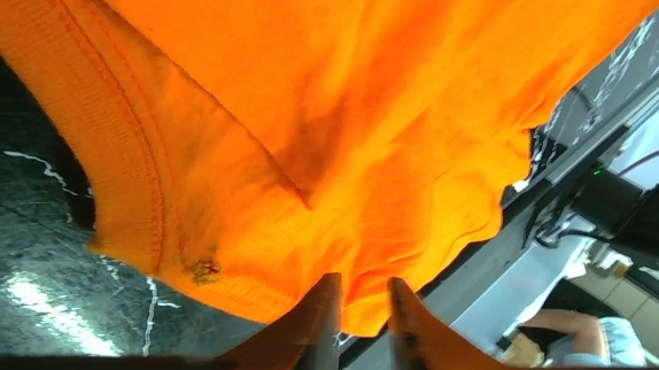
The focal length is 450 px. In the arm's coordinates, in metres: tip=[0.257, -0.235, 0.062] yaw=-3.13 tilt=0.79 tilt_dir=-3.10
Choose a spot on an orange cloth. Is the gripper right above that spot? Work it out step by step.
Orange cloth: at (281, 116)
Where the gripper would land: (290, 220)
Gap right in the picture ≈ 0.007 m, ignoring height (the point only appears left of the landing spot because of the viewpoint)
Gap up in the picture ≈ 0.039 m
Picture right, in the arm's axes = (cos(yaw), sin(yaw)) = (cos(-3.13), sin(-3.13)) = (-1.000, -0.012)
Picture up, in the arm's axes = (-sin(yaw), cos(yaw)) = (0.012, -1.000)
Move = gap right × picture right + gap up × picture up = 0.007 × (-1.000, -0.012) + 0.039 × (0.012, -1.000) = (-0.007, -0.039) m
Goal = tip + move = (0.257, -0.235) + (-0.007, -0.039) = (0.250, -0.274) m
Distance to move = √((-0.007)² + (-0.039)²) = 0.040 m
Lined up (within 0.02 m)? 0.040 ≥ 0.02, so no
